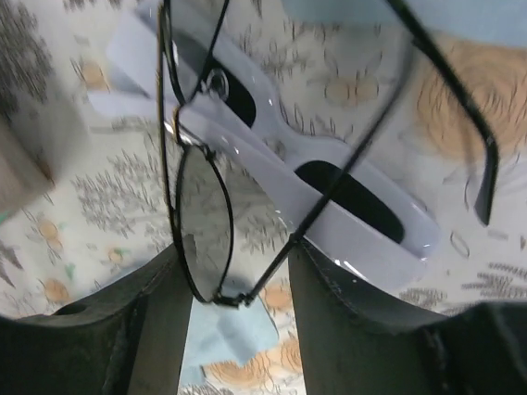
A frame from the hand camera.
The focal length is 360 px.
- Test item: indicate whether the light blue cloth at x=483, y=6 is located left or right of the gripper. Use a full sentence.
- In the photo, the light blue cloth at x=483, y=6 is found to the right of the gripper.
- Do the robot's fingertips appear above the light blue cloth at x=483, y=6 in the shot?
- No.
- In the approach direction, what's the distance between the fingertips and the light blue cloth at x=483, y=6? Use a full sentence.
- The fingertips would draw even with the light blue cloth at x=483, y=6 after a forward move of 3.8 cm.
